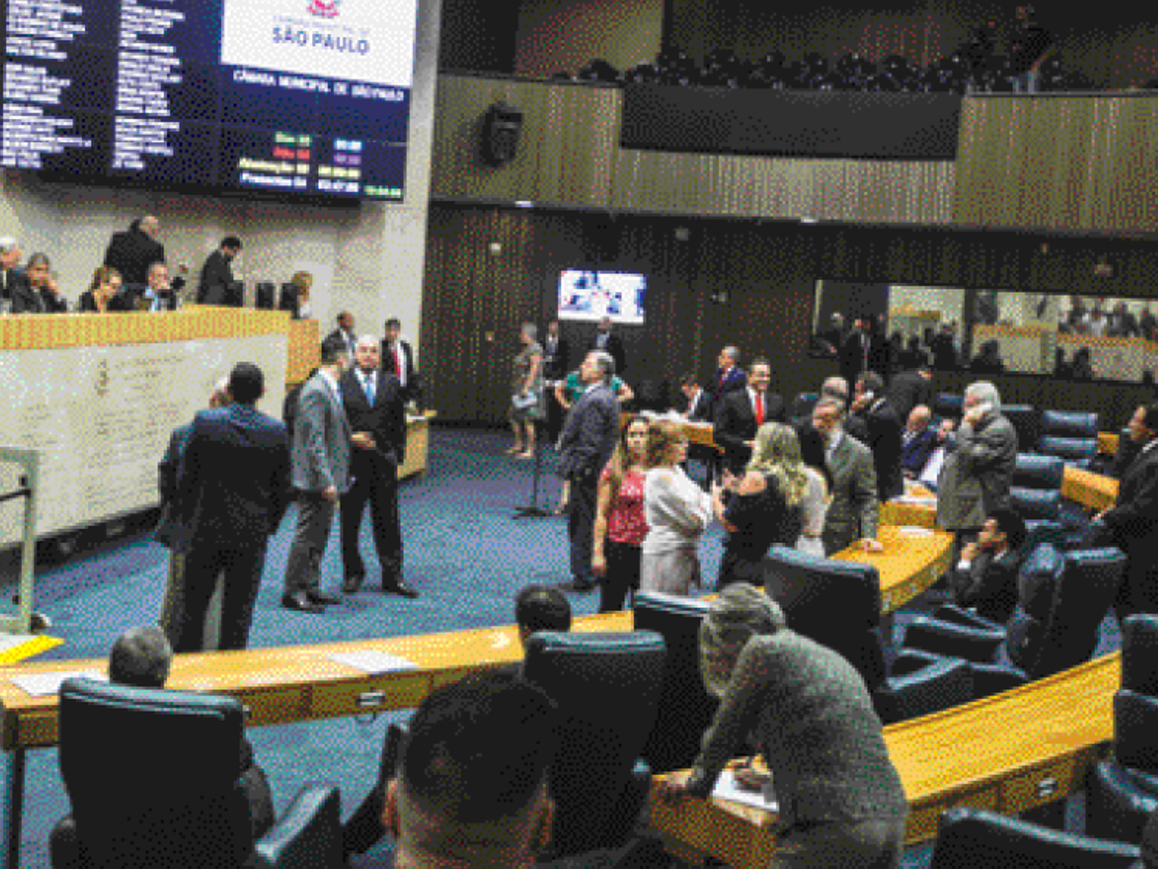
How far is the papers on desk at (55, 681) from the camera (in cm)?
441.4
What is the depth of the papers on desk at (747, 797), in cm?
401.6
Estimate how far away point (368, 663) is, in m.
5.031
